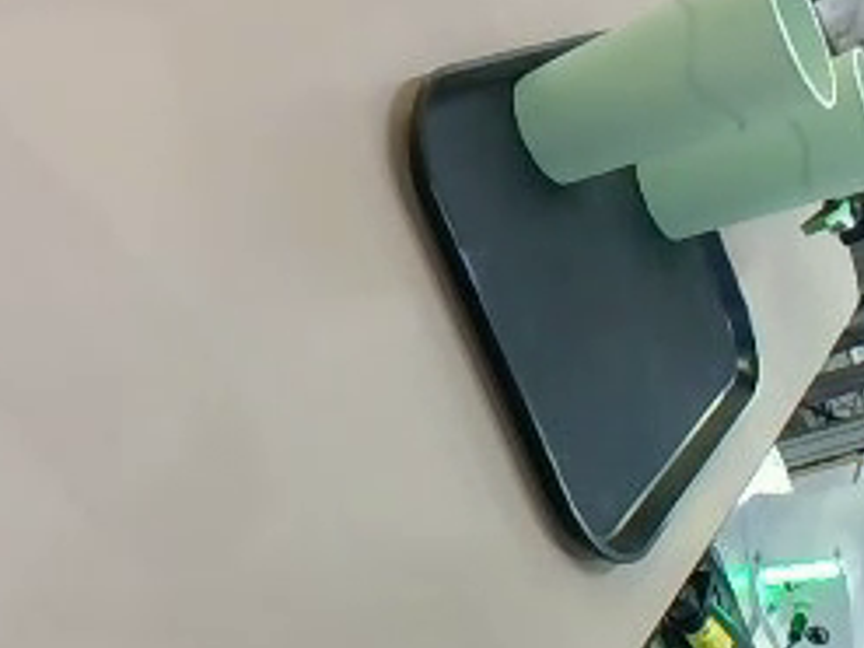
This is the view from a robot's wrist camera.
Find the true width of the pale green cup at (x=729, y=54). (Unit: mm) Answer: 69
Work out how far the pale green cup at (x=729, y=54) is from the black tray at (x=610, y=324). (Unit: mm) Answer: 177
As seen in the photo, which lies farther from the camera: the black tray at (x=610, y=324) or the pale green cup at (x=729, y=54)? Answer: black tray
